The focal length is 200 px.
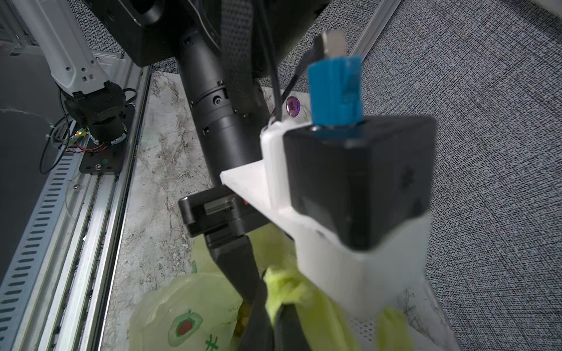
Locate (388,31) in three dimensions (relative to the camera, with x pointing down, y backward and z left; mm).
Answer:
(-453, -687, -404)

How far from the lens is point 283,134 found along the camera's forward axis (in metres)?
0.064

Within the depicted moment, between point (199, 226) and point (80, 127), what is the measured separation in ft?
1.764

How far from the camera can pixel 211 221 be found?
117 millimetres

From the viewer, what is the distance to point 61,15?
10.66 inches

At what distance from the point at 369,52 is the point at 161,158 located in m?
0.816

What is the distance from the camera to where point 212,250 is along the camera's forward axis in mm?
118

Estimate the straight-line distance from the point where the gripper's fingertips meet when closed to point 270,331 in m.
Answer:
0.032

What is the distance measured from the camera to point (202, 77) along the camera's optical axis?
0.437 feet

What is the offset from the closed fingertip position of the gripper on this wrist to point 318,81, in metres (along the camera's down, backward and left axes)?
(-0.074, 0.040, -0.012)

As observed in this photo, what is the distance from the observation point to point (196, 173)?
0.487 meters

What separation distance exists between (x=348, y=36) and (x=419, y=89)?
0.311 m

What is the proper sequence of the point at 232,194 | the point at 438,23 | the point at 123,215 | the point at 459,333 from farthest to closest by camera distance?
1. the point at 438,23
2. the point at 459,333
3. the point at 123,215
4. the point at 232,194

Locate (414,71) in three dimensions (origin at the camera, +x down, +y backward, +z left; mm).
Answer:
(-281, -601, -433)

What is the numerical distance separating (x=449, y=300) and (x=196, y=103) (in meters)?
0.702

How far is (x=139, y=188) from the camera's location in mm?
429

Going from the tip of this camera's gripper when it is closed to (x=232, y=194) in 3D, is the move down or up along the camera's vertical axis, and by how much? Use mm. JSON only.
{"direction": "up", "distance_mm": 36}

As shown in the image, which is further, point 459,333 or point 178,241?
point 459,333

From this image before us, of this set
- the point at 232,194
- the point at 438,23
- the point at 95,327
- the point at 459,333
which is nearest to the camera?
the point at 232,194

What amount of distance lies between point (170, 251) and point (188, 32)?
0.374 meters

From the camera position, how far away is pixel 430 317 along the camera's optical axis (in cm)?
46.8

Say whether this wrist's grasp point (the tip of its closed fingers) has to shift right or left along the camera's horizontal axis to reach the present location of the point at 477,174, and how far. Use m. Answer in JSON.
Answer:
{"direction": "right", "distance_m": 0.480}

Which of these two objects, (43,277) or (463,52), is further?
(463,52)

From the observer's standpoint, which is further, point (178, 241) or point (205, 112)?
point (178, 241)

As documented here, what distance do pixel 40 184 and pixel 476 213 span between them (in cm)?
93.3

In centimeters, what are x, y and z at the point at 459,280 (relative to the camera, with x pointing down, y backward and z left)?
(25.0, -47.9, -45.5)

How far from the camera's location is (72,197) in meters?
0.382
